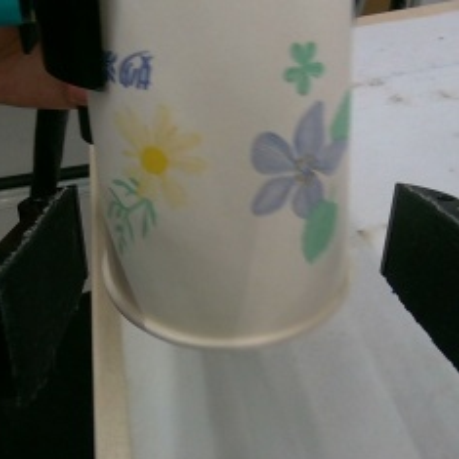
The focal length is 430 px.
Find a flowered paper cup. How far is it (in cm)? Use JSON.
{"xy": [219, 112], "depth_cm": 7.5}
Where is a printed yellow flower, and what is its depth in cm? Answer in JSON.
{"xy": [159, 149], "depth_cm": 8.0}
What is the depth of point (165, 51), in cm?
7.2
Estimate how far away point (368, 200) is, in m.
0.263
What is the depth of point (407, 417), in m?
0.166
